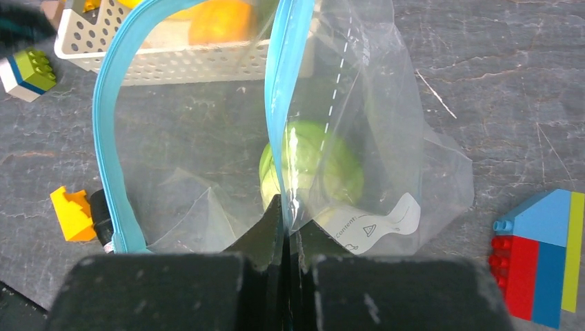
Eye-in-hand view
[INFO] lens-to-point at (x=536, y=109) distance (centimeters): 30
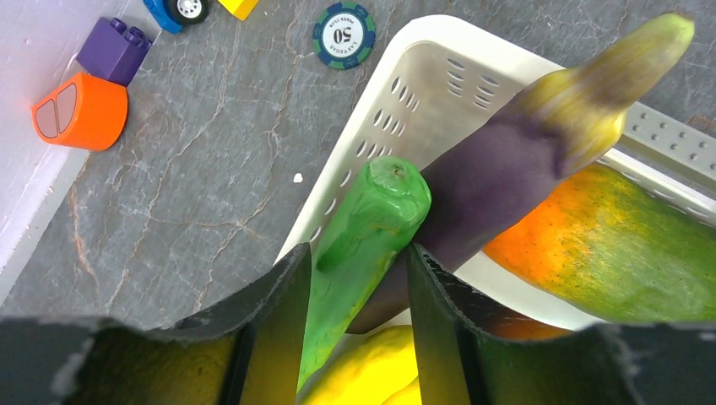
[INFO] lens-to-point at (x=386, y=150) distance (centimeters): 19
